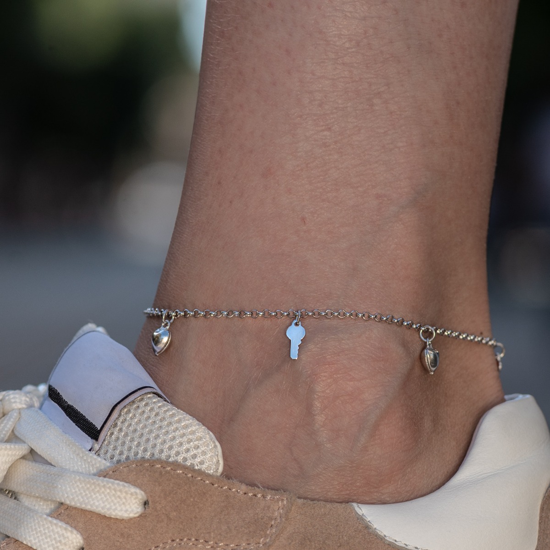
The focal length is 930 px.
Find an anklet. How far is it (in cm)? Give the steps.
Location: (300, 332)
Edge pixels: (146, 313), (503, 349)
Size in the image = √((503 − 146)² + (349 − 313)²) = 359 px
True size ≈ 9.0 cm
Depth = focal length × true size ÷ size in the image = 930 × 9.0 ÷ 359 = 23.3 cm
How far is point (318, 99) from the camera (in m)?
0.22
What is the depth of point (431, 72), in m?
0.23
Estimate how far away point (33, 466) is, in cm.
22.4
